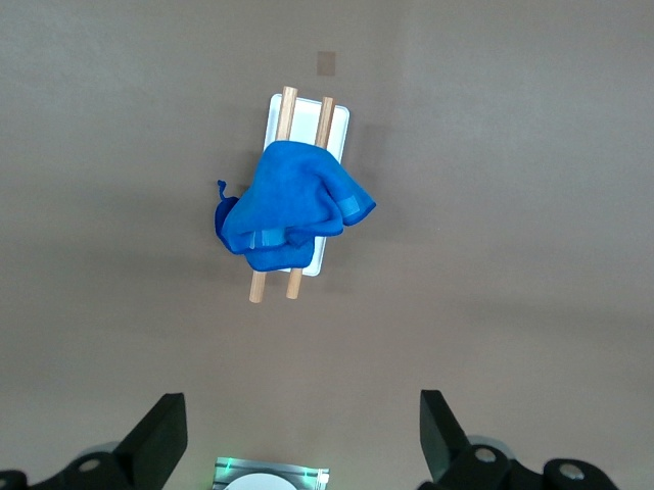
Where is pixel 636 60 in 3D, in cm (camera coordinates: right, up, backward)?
(41.0, 25.3, -52.7)

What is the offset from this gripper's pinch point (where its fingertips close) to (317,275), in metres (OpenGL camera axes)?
(-0.009, 0.024, -0.429)

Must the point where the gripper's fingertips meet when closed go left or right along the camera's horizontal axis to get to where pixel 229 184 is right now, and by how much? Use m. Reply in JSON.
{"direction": "left", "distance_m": 0.131}

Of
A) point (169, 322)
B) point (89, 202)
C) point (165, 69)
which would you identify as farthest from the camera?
point (169, 322)

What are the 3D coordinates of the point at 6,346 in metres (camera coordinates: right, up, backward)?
(-0.501, -0.151, -0.608)

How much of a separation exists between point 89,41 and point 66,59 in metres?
0.039

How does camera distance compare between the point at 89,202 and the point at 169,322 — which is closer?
the point at 89,202

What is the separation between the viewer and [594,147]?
555 mm

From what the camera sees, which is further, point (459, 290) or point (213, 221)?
point (459, 290)

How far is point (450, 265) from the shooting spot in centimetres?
59.4

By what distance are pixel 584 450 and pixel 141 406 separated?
76.1 centimetres

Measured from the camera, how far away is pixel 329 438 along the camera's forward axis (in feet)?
2.197

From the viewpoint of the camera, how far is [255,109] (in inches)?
20.91

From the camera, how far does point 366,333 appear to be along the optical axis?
62.0 centimetres

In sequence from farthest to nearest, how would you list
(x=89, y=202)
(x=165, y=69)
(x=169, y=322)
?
(x=169, y=322)
(x=89, y=202)
(x=165, y=69)

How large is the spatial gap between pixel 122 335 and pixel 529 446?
2.315 feet

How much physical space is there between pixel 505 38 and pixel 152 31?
45.8 centimetres

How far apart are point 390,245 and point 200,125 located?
31.5 centimetres

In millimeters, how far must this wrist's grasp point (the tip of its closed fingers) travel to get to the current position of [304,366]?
486

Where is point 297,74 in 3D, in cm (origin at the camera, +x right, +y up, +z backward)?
(-4.3, 23.2, -52.1)

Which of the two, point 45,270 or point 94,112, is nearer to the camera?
point 94,112

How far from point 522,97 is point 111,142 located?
1.849 feet

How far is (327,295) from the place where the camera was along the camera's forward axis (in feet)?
1.976

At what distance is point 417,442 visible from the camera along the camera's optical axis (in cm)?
67.5

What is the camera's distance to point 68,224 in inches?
22.17

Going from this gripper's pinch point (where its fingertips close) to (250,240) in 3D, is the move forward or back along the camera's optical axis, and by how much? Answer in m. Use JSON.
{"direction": "forward", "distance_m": 0.279}

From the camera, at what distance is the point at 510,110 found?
54.0 cm
